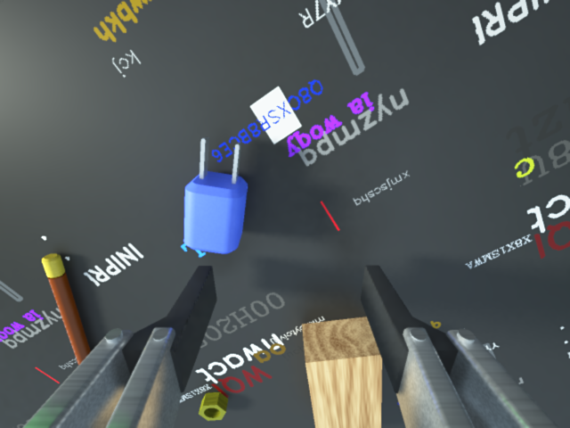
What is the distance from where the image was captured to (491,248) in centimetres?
13.7

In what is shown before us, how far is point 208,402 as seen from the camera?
0.17 meters

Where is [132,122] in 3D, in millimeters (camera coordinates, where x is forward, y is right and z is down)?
(110, -64, -38)

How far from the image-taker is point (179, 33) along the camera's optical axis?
0.10 meters

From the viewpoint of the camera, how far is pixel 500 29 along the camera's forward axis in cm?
9.9

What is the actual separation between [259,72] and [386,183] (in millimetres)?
73

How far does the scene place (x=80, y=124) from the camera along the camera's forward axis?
0.11m

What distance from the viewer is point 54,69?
10.2 cm

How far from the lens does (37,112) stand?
10.8 cm

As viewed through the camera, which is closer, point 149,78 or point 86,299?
point 149,78

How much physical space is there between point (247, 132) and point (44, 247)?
119 mm

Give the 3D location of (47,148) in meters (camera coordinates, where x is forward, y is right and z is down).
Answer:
(0.114, -0.102, -0.028)

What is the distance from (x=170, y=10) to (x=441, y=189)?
133mm

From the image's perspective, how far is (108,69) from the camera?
0.336 ft

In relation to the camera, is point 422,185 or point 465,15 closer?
point 465,15

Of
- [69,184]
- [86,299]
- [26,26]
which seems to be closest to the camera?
[26,26]

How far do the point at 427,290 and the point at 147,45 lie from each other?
17.5cm
